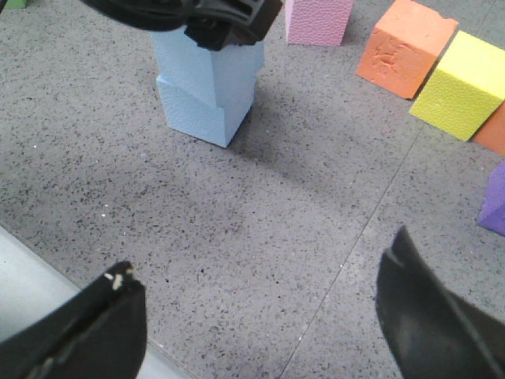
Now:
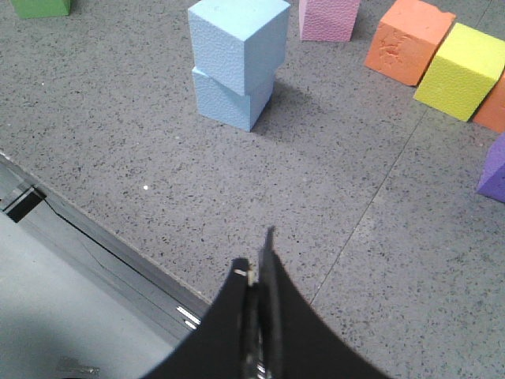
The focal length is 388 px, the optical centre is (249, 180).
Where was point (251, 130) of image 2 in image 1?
[228, 147]
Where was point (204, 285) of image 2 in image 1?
[167, 337]
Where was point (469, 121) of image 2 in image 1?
[469, 141]
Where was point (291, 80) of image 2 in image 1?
[275, 89]
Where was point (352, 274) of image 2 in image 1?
[338, 322]
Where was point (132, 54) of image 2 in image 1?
[96, 54]
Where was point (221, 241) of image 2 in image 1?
[188, 281]
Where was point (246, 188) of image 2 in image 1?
[220, 216]
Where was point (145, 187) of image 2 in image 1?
[103, 215]
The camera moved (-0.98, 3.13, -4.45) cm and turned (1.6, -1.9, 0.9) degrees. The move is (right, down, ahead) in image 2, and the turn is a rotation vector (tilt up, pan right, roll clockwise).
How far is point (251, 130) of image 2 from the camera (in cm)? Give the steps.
Same point in image 1: (228, 147)
Lens distortion: small
Without the rotation = (228, 147) rotated by (-1.6, 1.9, -0.9) degrees = (240, 158)
Shift in y = 158 - 130 = 28 px
Pixels from centre = 158 - 180 = -22 px
Depth = (focal length * move down - pixels from centre * move ahead) / shift = (388 * 3.13 - (-22) * (-4.45)) / 28 = (1214.44 - 97.9) / 28 = 1116.54 / 28 = 39.9 cm
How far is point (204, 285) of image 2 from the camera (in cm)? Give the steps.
Same point in image 1: (167, 337)
Lens distortion: small
Without the rotation = (167, 337) rotated by (-1.6, 1.9, -0.9) degrees = (182, 350)
Shift in y = 350 - 285 = 65 px
Pixels from centre = 350 - 180 = 170 px
Depth = (focal length * move down - pixels from centre * move ahead) / shift = (388 * 3.13 - 170 * (-4.45)) / 65 = (1214.44 - (-756.5)) / 65 = 1970.94 / 65 = 30.3 cm
